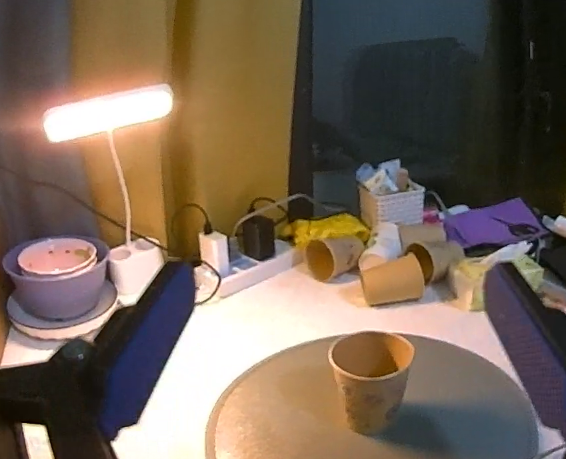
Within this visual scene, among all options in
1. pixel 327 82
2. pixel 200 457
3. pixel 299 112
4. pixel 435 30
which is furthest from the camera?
pixel 435 30

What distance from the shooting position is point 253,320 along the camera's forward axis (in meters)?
0.561

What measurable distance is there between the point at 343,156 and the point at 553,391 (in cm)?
86.2

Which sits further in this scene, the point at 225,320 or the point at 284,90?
the point at 284,90

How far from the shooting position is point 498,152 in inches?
47.35

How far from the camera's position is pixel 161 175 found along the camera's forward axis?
0.594 meters

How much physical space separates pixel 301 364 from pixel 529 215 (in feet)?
1.812

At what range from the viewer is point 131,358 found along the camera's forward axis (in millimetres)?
91

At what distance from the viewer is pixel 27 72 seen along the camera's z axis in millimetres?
476

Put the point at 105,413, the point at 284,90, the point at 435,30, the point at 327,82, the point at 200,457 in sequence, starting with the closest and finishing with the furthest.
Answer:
the point at 105,413
the point at 200,457
the point at 284,90
the point at 327,82
the point at 435,30

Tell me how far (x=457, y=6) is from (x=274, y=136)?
2.598 ft

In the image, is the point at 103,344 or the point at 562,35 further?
the point at 562,35

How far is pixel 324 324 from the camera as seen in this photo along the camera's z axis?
0.541 metres

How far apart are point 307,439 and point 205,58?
1.695ft

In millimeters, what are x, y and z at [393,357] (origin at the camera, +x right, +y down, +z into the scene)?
(100, 124, 365)

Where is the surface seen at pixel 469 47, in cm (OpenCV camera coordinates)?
(56.5, -54.5, 106.0)

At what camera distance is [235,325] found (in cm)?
55.1

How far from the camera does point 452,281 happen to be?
0.569m

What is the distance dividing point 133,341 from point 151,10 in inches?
20.82

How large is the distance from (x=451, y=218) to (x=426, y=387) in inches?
17.15

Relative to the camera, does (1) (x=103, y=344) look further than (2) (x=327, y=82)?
No

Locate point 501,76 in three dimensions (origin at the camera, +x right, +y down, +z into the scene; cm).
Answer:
(70.7, -48.0, 112.0)

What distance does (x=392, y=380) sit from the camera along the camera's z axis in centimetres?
31.3
